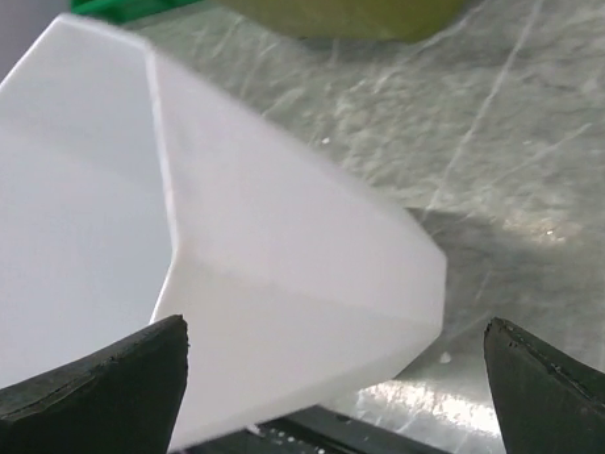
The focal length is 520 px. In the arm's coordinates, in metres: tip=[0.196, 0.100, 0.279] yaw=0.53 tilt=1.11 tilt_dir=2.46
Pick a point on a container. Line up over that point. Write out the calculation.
Container: at (126, 200)
Going straight down, the gripper lands at: (572, 329)
Error right in the image: about -0.237 m
Error up in the image: about 0.086 m
Image right, in the arm's axes = (cos(yaw), sin(yaw)) = (cos(0.53), sin(0.53)) = (0.863, 0.506)
Image up, in the arm's axes = (-sin(yaw), cos(yaw)) = (-0.506, 0.863)
Move = error right * image right + error up * image up = -0.237 * (0.863, 0.506) + 0.086 * (-0.506, 0.863) = (-0.248, -0.046) m
Target = tip + move = (0.196, 0.100) + (-0.248, -0.046) = (-0.052, 0.054) m
Length of the move = sqrt((-0.248)^2 + (-0.046)^2) = 0.252 m
Already lined up (within 0.02 m)? 0.252 >= 0.02, so no
